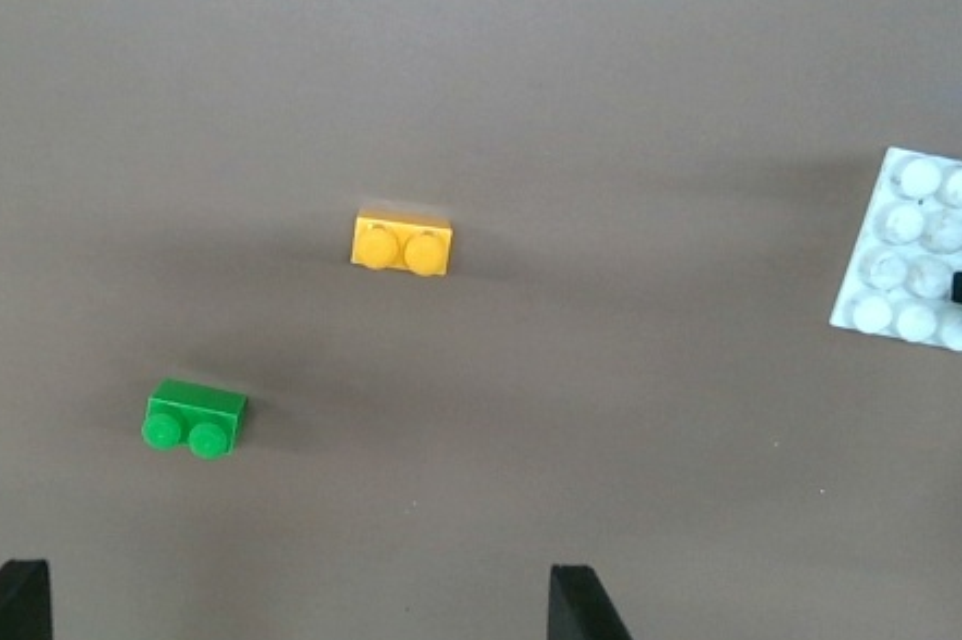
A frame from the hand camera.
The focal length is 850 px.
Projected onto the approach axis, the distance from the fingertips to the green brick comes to 41.9 centimeters.
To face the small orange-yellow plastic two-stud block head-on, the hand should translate 3.1 centimeters to the right and 4.2 centimeters up.
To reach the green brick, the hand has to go left.
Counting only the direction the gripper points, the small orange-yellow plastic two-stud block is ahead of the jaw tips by 38.7 centimeters.
